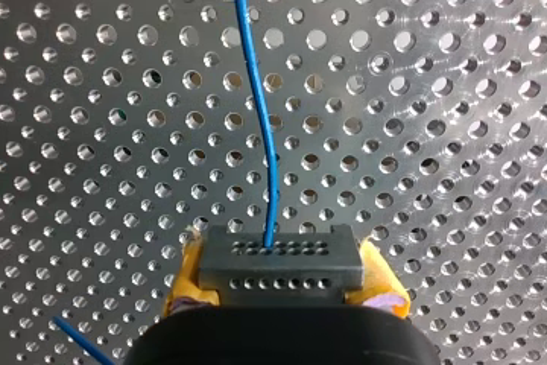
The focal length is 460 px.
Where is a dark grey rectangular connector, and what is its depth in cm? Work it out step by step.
Location: (303, 272)
Endpoints: (199, 265), (360, 265)
Span in pixels = 360 - 199 = 161 px
Real span ≈ 4.0 cm
Distance from the camera = focal length · real span / span in pixels = 460 · 4.0 / 161 = 11.4 cm
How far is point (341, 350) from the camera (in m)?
0.073
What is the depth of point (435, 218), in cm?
24.9
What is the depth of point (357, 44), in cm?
21.5
